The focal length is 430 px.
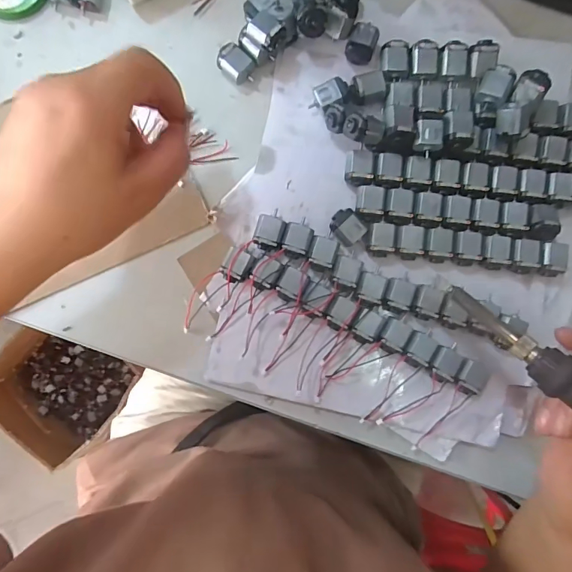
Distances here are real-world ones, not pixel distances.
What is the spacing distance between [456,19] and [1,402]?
99.7 centimetres

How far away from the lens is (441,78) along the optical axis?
0.960 ft

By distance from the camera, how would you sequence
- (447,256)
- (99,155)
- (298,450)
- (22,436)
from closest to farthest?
(99,155), (447,256), (298,450), (22,436)

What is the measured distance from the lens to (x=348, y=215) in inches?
11.25

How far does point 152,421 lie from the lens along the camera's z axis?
0.443m

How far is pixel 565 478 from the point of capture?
20.9 centimetres

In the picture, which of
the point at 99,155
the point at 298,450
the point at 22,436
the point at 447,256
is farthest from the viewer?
the point at 22,436

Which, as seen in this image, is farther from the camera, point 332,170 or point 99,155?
point 332,170

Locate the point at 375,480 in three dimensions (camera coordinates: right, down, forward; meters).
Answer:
(0.086, 0.186, 0.408)

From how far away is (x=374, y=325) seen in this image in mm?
286

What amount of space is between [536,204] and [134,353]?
0.991ft

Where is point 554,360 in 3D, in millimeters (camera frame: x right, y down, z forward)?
(133, 37, 212)

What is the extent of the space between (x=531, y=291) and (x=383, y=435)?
146 millimetres

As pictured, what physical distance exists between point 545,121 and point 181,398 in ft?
1.295

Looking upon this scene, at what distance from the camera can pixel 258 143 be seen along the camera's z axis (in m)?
0.300

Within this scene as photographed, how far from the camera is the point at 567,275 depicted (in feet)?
0.996

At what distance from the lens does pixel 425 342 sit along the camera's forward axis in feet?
0.944

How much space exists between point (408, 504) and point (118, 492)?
11.05 inches

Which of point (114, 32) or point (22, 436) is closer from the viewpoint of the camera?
point (114, 32)

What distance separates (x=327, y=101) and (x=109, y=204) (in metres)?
0.167

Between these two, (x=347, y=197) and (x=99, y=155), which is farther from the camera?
(x=347, y=197)

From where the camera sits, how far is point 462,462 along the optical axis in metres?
0.302

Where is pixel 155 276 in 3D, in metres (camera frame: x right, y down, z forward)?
(-0.094, -0.007, 0.308)
